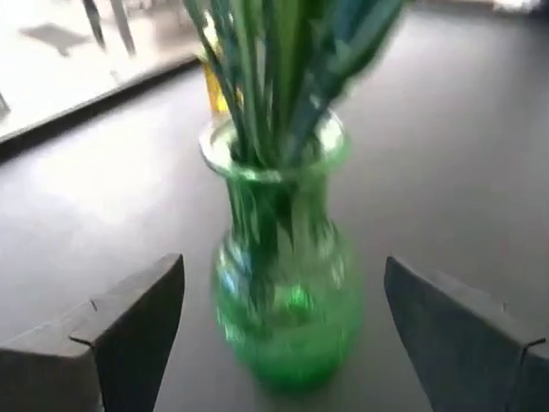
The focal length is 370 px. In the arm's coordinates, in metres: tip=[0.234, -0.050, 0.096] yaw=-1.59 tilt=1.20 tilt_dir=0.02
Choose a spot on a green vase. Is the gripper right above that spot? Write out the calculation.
Green vase: pixel (286, 285)
Where the gripper would land: below the image
Gap right in the image: about -0.001 m
Gap up in the image: about 0.022 m
Image right, in the arm's axes = (cos(yaw), sin(yaw)) = (cos(-1.59), sin(-1.59)) = (-0.019, -1.000)
Image up, in the arm's axes = (-sin(yaw), cos(yaw)) = (1.000, -0.019)
Move = gap right * image right + gap up * image up = -0.001 * (-0.019, -1.000) + 0.022 * (1.000, -0.019) = (0.022, 0.001) m
Goal = tip + move = (0.234, -0.050) + (0.022, 0.001) = (0.256, -0.049) m
Distance to move = sqrt(0.022^2 + 0.001^2) = 0.022 m
Lined up (within 0.02 m)? 0.022 >= 0.02, so no
